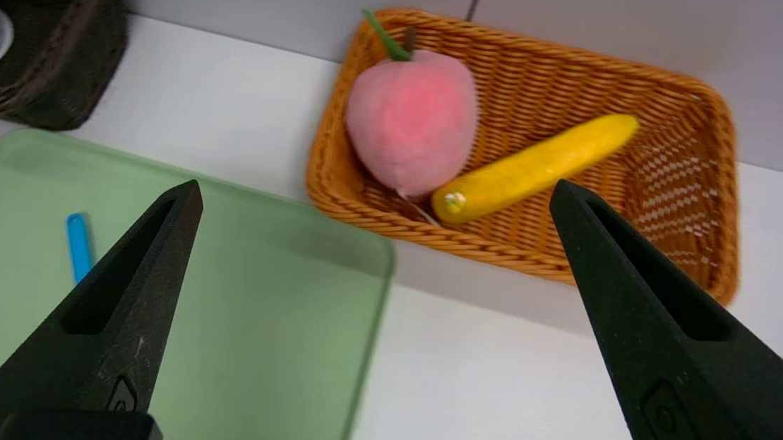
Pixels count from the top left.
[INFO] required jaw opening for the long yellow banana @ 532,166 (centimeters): 4
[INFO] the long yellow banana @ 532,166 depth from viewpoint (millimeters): 369
